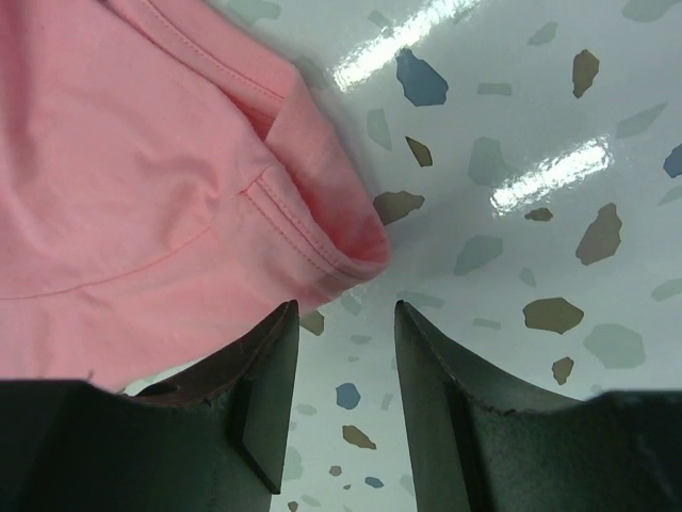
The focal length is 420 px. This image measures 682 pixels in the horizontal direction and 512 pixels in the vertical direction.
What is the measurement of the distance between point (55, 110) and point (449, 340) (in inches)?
6.84

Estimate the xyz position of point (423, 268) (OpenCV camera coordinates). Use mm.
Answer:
(29, 2, 162)

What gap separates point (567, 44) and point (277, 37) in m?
0.091

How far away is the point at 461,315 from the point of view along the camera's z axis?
0.167m

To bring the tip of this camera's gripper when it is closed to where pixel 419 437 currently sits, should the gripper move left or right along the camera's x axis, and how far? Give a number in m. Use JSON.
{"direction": "right", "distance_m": 0.019}

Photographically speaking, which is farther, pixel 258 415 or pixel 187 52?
pixel 187 52

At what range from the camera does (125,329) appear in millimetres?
203

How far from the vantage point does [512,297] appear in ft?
0.524

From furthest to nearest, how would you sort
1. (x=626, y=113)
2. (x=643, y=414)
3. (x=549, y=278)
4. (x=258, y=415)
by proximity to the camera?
(x=549, y=278) > (x=626, y=113) > (x=258, y=415) > (x=643, y=414)

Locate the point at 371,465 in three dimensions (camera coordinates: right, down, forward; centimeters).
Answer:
(1.1, 10.3, 21.1)

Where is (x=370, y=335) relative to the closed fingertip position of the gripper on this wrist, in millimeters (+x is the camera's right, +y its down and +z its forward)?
(10, 13, 30)

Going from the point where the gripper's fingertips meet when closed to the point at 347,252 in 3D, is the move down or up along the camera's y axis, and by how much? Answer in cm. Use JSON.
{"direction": "up", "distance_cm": 2.2}

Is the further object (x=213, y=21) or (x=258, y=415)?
(x=213, y=21)

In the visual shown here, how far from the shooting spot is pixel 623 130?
5.12 inches

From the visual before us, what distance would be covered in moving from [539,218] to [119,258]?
0.174 metres

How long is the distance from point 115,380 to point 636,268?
0.242 m

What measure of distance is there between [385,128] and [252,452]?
0.109 metres

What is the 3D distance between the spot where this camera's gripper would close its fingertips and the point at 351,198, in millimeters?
41

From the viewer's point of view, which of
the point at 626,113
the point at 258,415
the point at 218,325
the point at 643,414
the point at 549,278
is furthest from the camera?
the point at 218,325

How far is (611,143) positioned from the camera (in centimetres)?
13.2

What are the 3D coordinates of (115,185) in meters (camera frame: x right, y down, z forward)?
(-0.097, -0.032, 0.172)

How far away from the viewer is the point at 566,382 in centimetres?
17.0

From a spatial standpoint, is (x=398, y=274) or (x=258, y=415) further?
(x=398, y=274)

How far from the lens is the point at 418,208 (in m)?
0.153

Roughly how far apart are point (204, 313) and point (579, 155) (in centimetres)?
16.0

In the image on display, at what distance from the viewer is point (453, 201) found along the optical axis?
0.491ft

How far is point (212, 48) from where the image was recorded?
142mm
